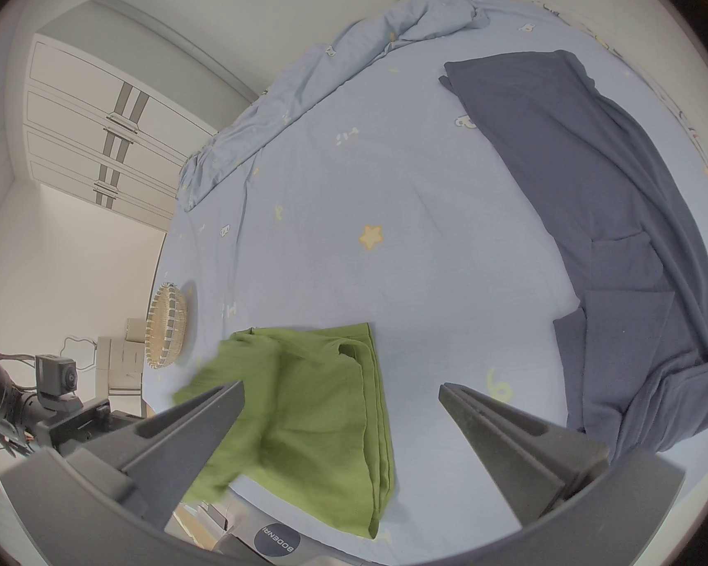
Pixel 263,316 is at a depth of 346 millimetres.
Looking at pixel 328,449 and pixel 151,178, what sits nearer the lens is pixel 328,449.
The distance from pixel 451,249 to pixel 263,316 is 305 millimetres.
In the depth comparison of pixel 511,216 and pixel 404,137, the closer one is pixel 511,216.
Measured in 3D, the distance from pixel 404,137 to pixel 151,178 is 1892 millimetres.
The 3D distance between pixel 511,216 and pixel 328,449 comes to 341 millimetres.
